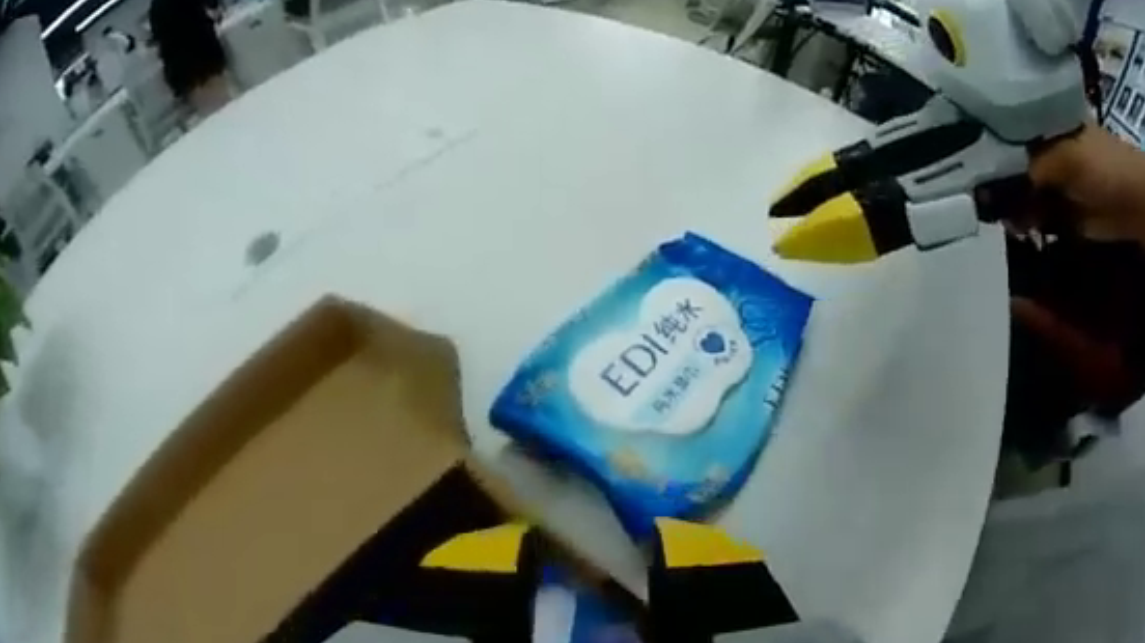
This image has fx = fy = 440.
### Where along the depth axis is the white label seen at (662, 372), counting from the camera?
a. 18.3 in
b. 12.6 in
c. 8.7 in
c.

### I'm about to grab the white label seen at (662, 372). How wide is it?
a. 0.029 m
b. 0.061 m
b.

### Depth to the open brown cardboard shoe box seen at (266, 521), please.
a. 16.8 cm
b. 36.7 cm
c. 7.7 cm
a.

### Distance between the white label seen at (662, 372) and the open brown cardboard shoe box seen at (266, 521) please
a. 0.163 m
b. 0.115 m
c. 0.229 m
c.

